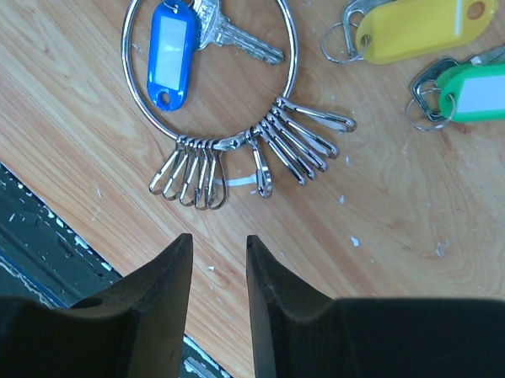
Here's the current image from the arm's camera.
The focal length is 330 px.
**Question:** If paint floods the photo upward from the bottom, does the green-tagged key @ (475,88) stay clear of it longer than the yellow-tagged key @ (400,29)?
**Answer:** No

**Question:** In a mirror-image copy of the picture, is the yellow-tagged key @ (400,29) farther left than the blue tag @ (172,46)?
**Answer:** Yes

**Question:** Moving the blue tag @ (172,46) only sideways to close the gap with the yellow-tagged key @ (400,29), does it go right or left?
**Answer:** Right

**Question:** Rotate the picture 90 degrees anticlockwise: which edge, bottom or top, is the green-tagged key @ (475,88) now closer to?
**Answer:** Top

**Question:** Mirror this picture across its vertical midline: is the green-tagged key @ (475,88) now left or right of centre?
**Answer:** Left

